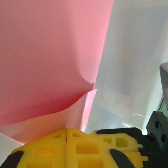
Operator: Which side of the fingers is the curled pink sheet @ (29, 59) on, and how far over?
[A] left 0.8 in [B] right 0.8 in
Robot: A
